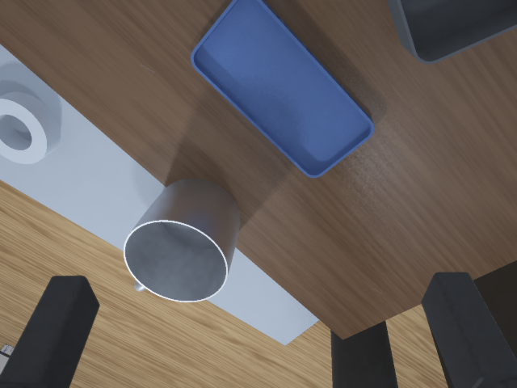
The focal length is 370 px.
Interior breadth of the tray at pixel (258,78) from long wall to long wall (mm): 62 millimetres
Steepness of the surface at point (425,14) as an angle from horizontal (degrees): 0°
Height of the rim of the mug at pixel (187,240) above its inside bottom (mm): 66 millimetres
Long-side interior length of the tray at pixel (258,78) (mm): 132 millimetres
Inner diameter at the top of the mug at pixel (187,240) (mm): 82 millimetres
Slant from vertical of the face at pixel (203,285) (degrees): 1°
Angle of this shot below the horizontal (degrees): 58°
